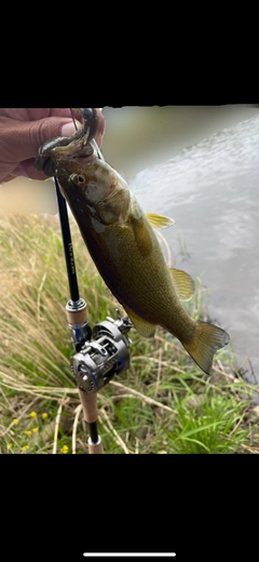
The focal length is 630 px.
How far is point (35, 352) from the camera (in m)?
1.069
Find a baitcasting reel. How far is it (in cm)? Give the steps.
Pixel: (101, 353)
Endpoints: (81, 389), (124, 318)
Span in pixels = sqrt((124 - 81)**2 + (389 - 318)**2) = 83 px
True span ~ 10.2 cm
Distance from the camera = focal length * true span / span in pixels = 630 * 10.2 / 83 = 77.4 cm
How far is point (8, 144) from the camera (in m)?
0.581
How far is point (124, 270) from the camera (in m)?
0.521
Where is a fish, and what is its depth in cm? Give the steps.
Pixel: (127, 245)
Endpoints: (56, 139), (209, 373)
Span in pixels = sqrt((209 - 56)**2 + (373 - 139)**2) = 280 px
True span ~ 23.5 cm
Distance from the camera = focal length * true span / span in pixels = 630 * 23.5 / 280 = 52.9 cm
